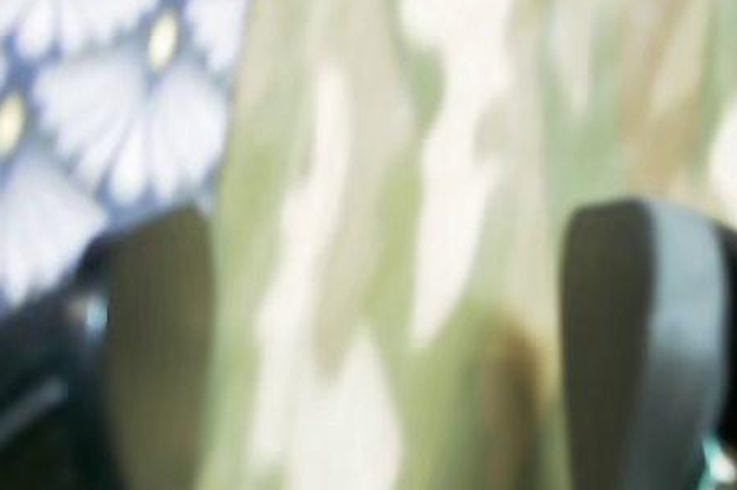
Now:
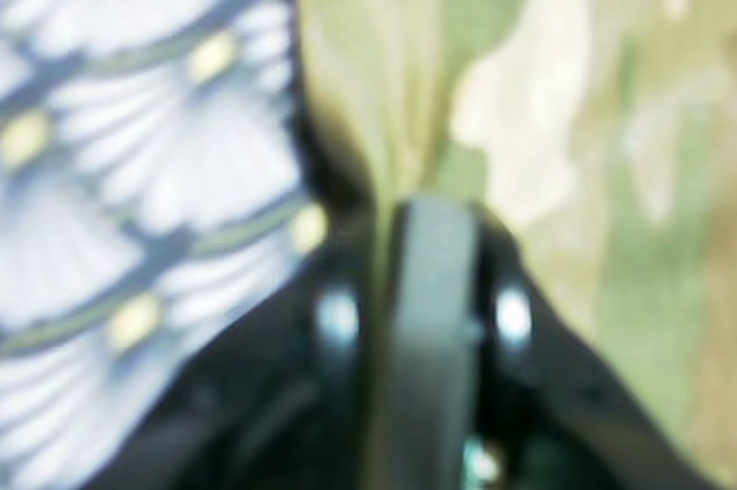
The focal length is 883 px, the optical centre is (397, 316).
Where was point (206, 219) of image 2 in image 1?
[166, 182]
